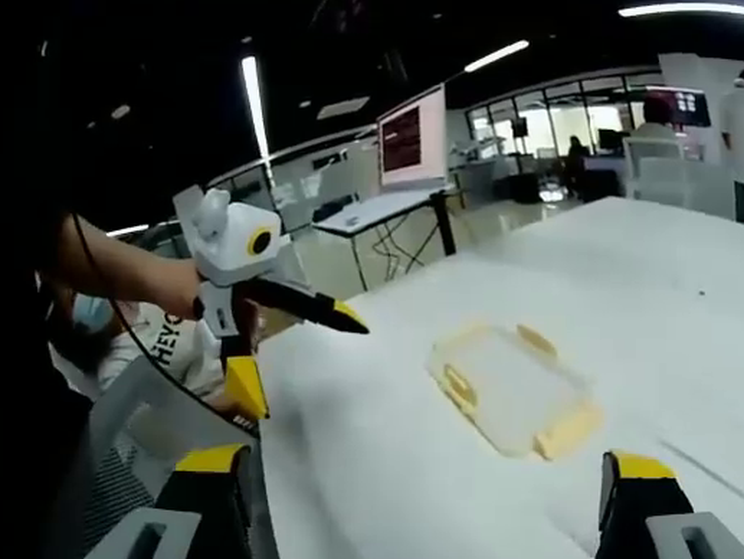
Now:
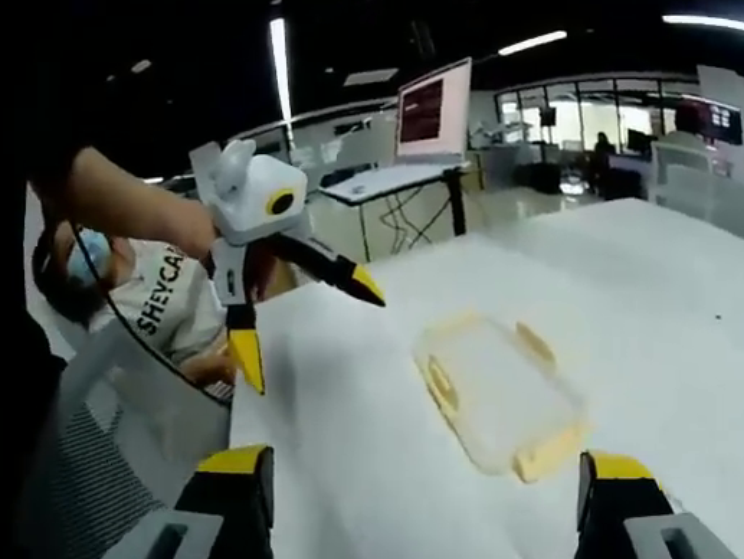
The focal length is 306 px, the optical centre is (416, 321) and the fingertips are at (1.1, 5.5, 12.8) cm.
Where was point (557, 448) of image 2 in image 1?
[571, 426]
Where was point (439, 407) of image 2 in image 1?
[458, 406]
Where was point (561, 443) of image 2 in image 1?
[575, 423]
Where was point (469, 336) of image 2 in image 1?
[480, 343]
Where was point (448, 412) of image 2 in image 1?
[467, 410]
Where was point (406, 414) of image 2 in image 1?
[428, 417]
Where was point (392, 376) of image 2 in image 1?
[409, 388]
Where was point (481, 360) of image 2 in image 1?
[490, 363]
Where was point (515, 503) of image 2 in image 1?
[541, 478]
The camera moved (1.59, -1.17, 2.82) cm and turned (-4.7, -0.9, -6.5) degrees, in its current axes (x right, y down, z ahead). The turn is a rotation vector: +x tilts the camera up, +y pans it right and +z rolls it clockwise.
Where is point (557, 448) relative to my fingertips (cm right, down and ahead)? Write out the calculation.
Match in image 1: (571, 426)
Lens distortion: large, but it mostly cancels out here
With the camera's turn undone = (571, 426) rotated by (4.7, 0.9, 6.5) degrees = (562, 416)
Shift in y = 416 - 448 = -32 px
Pixels from centre = 416 - 321 = 95 px
Depth = (focal length * move down - pixels from centre * move ahead) / shift = (306 * (-1.17) - 95 * 2.82) / (-32) = (-358.02 - 267.9) / (-32) = -625.92 / (-32) = 19.6 cm
Right of the camera ~ 10.5 cm
Down from the camera ~ 9.5 cm
From the fingertips = (right, down, depth) - fingertips = (10.5, 9.5, 19.6) - (1.1, 5.5, 12.8) = (9.4, 4.0, 6.8) cm
If I closed now, would that point be between the fingertips? no
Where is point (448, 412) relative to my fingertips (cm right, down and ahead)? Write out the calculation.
Match in image 1: (467, 410)
Lens distortion: small
With the camera's turn undone = (467, 410) rotated by (4.7, 0.9, 6.5) degrees = (462, 389)
Shift in y = 389 - 412 = -23 px
Pixels from centre = 389 - 321 = 68 px
Depth = (focal length * move down - pixels from centre * move ahead) / shift = (306 * (-1.17) - 68 * 2.82) / (-23) = (-358.02 - 191.76) / (-23) = -549.78 / (-23) = 23.9 cm
Right of the camera ~ 2.5 cm
Down from the camera ~ 7.4 cm
From the fingertips = (right, down, depth) - fingertips = (2.5, 7.4, 23.9) - (1.1, 5.5, 12.8) = (1.4, 1.9, 11.1) cm
If I closed now, would that point be between the fingertips? no
